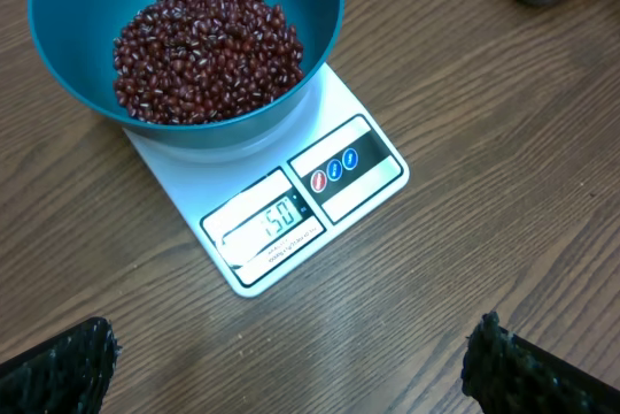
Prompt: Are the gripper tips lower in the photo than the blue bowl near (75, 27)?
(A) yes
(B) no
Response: (A)

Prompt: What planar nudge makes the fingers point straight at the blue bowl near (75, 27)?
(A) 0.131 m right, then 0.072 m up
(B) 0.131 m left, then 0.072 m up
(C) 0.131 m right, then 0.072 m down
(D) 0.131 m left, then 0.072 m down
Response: (B)

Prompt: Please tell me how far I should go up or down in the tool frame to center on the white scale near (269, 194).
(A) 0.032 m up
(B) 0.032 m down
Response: (B)

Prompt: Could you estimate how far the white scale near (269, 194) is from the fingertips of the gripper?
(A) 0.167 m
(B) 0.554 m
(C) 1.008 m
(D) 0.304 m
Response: (A)

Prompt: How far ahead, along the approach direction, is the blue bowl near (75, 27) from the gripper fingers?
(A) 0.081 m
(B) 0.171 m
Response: (B)

